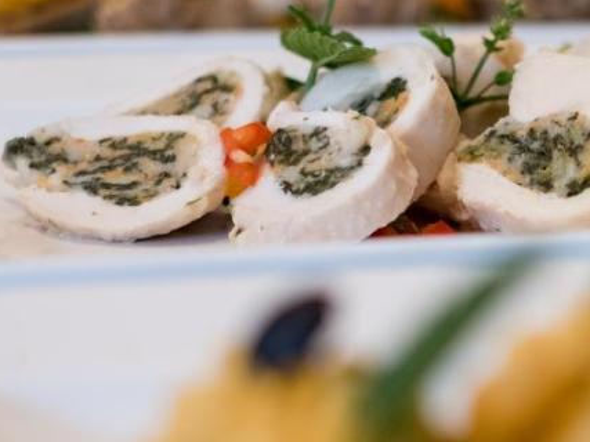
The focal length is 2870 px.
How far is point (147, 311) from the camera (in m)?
0.463
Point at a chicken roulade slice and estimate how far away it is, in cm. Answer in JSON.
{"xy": [119, 176], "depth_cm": 60.7}
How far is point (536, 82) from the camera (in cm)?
60.9
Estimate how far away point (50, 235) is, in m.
0.591
